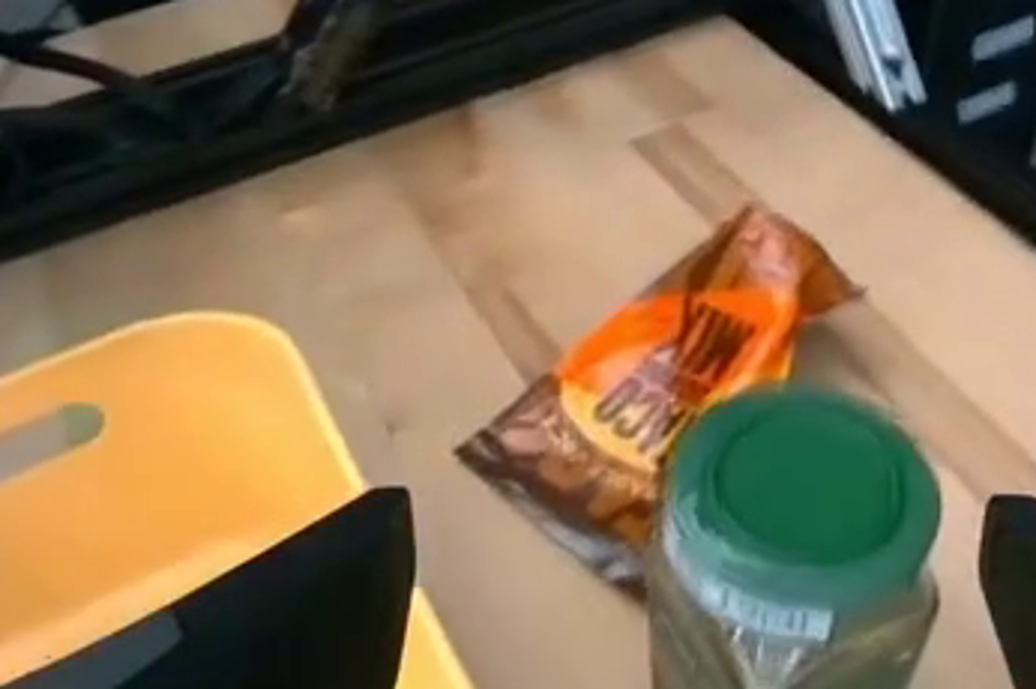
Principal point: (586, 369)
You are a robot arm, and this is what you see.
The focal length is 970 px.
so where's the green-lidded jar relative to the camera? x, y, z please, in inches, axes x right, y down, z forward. 1.3, 1.4, 6.0
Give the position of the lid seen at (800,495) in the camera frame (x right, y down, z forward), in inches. 1.4, 0.8, 6.3
